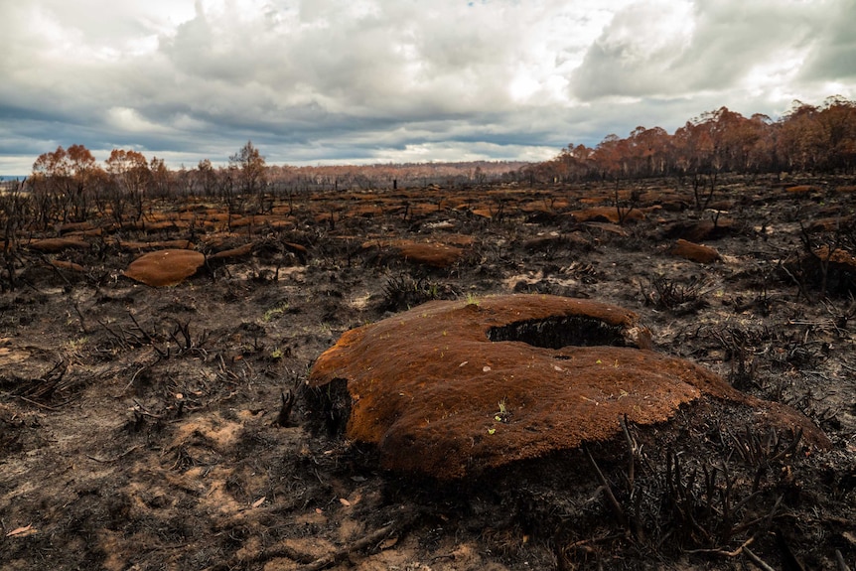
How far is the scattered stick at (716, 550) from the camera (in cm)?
218.6
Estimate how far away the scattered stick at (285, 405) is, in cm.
409.4
